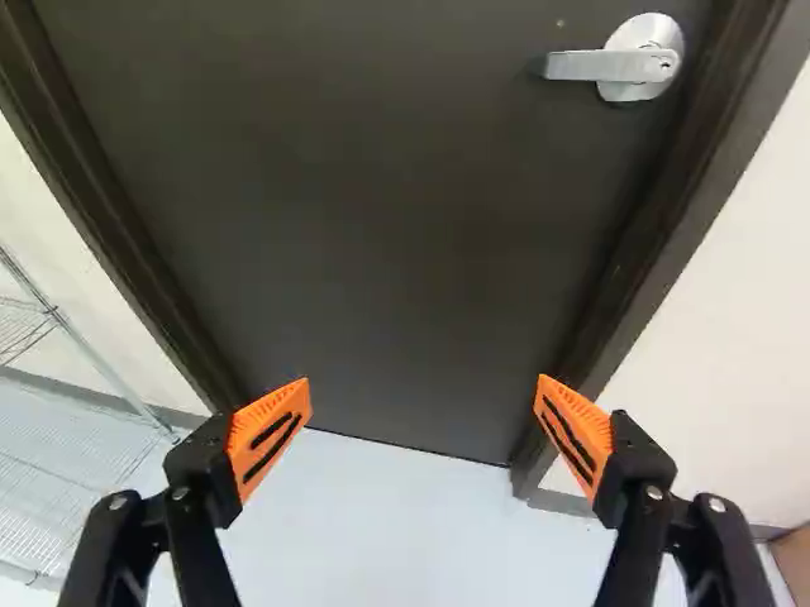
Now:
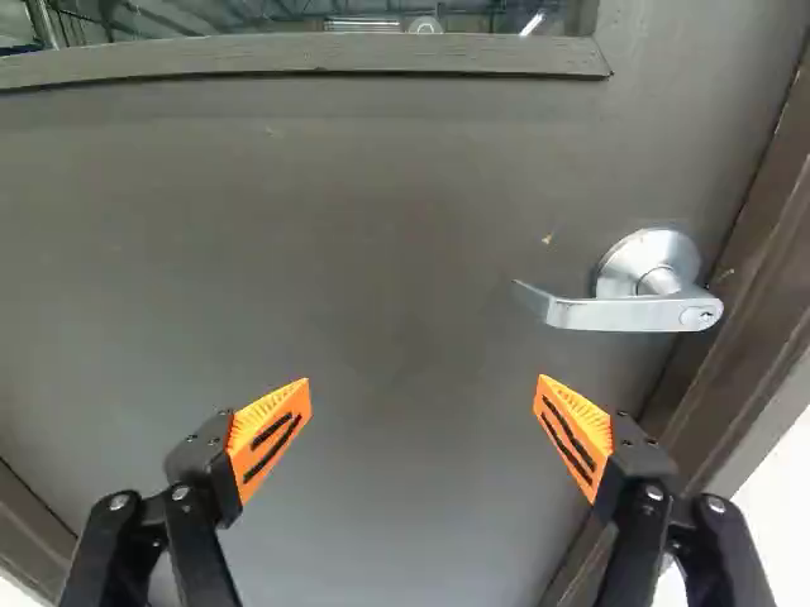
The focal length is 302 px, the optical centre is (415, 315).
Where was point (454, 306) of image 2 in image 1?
[479, 91]
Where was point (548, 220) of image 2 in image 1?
[560, 1]
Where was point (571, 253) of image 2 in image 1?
[577, 36]
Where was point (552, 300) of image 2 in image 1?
[548, 54]
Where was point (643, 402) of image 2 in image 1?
[631, 204]
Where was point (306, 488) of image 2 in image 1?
[356, 275]
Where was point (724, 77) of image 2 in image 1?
out of view
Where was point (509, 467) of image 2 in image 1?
[512, 267]
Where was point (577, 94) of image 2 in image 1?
out of view
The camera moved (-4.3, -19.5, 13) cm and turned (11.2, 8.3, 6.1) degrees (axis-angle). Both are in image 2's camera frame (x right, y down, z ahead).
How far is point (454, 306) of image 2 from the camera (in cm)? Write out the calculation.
In image 1: (479, 91)
Lens distortion: small
With the camera's turn undone = (479, 91) rotated by (-11.2, -8.3, -6.1) degrees = (412, 172)
Disparity in y = 172 − 306 = -134 px
Pixels from centre = 172 − 315 = -143 px
Depth = (focal length × move down − pixels from centre × move ahead) / disparity = (302 × (-19.5) − (-143) × 13) / (-134) = (-5889 − (-1859)) / (-134) = -4030 / (-134) = 30.1 cm
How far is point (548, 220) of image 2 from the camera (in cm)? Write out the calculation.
In image 1: (560, 1)
Lens distortion: too large to triangulate
Depth ≈ 25.5 cm
